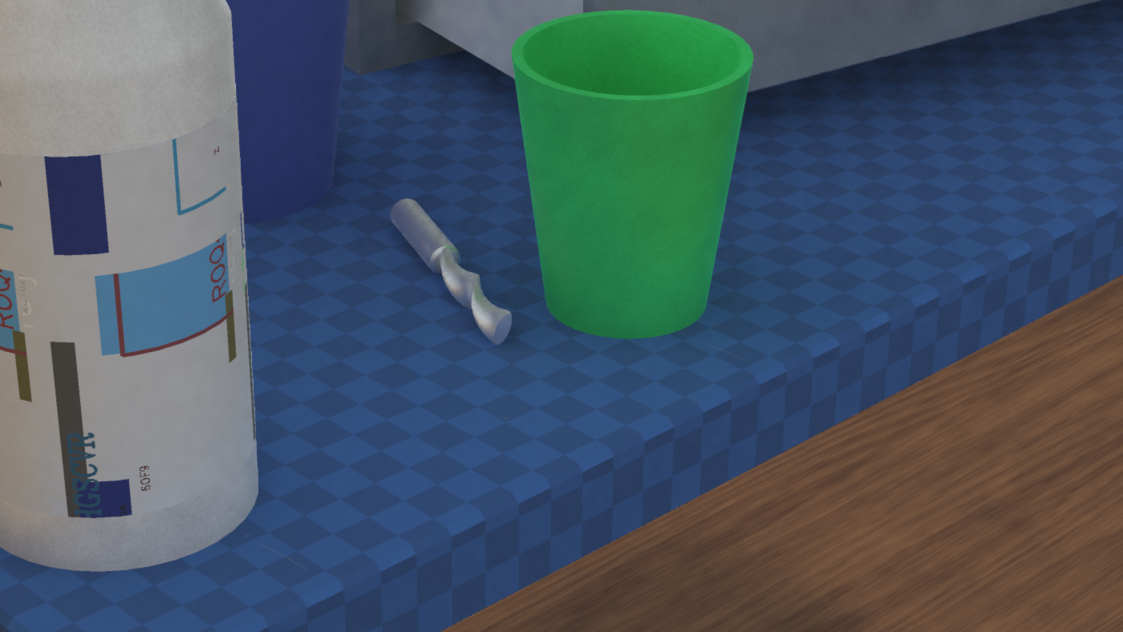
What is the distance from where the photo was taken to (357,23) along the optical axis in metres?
0.83

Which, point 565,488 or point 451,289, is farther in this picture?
point 451,289

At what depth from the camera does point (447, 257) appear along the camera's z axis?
693mm

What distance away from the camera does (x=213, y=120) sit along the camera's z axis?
1.745 ft

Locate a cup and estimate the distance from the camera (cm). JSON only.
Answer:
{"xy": [629, 163], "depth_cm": 63.5}

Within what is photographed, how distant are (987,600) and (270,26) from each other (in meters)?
1.11

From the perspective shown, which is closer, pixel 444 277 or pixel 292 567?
pixel 292 567

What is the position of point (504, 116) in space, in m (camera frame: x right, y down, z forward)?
(-0.019, -0.067, 0.806)

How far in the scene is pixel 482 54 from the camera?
811 mm

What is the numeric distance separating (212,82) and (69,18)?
0.04m

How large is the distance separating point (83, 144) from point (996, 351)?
1.58m

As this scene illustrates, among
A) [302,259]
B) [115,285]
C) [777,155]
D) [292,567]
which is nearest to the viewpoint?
[115,285]

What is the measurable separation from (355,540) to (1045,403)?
1.44m

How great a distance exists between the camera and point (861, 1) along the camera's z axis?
0.80 metres

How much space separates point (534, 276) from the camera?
70.1cm

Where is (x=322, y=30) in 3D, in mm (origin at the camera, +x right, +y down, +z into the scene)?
(-71, -85, 711)

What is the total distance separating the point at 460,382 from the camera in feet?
2.12

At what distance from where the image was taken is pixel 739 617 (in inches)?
65.86
